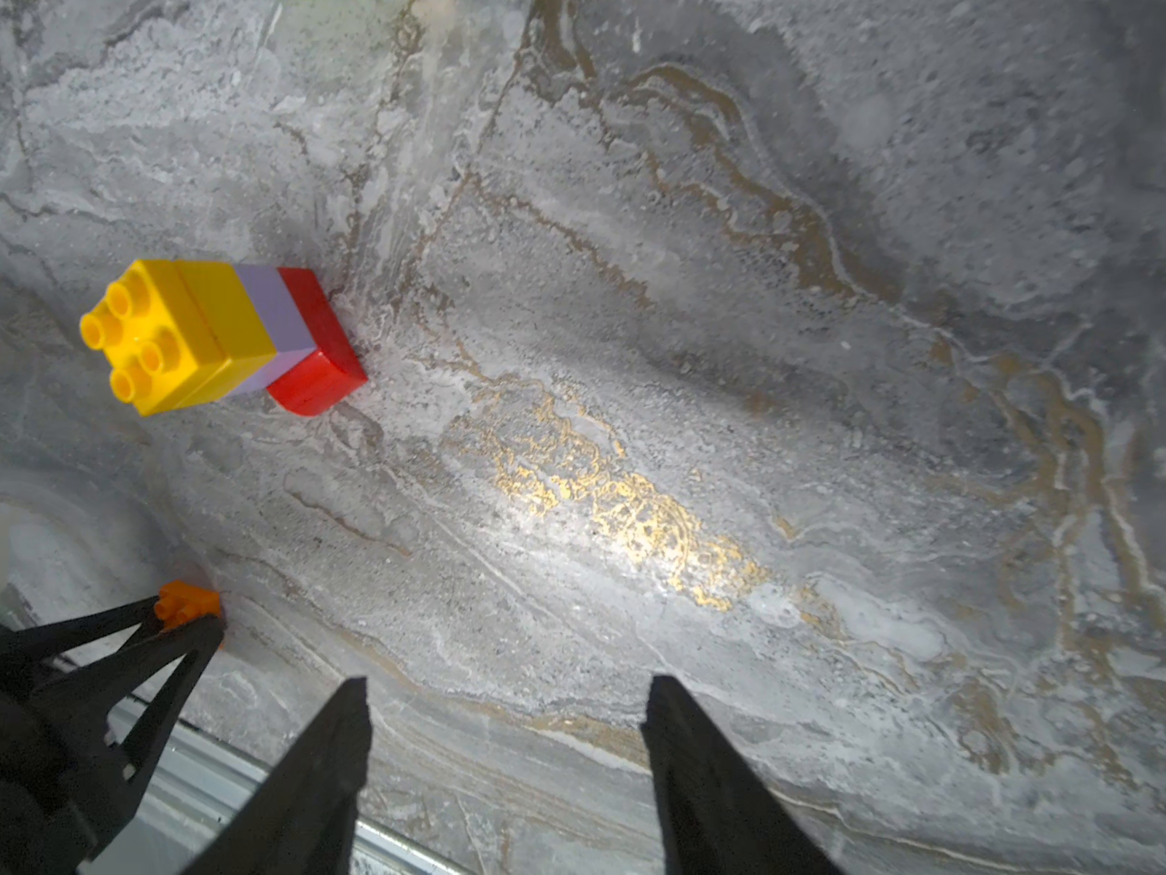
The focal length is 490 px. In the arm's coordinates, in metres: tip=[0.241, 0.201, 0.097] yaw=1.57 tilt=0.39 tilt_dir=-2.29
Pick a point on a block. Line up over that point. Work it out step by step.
Block: at (269, 296)
Where the gripper would land: (591, 523)
Gap right in the picture ≈ -0.108 m
Gap up in the picture ≈ 0.075 m
Picture right, in the arm's axes = (cos(yaw), sin(yaw)) = (cos(1.57), sin(1.57)) = (0.001, 1.000)
Picture up, in the arm's axes = (-sin(yaw), cos(yaw)) = (-1.000, 0.001)
Move = gap right · picture right + gap up · picture up = -0.108 · (0.001, 1.000) + 0.075 · (-1.000, 0.001) = (-0.075, -0.108) m
New position = tip + move = (0.241, 0.201) + (-0.075, -0.108) = (0.166, 0.093) m
Length of the move = √((-0.075)² + (-0.108)²) = 0.131 m
Already lined up (within 0.02 m)? 0.131 ≥ 0.02, so no
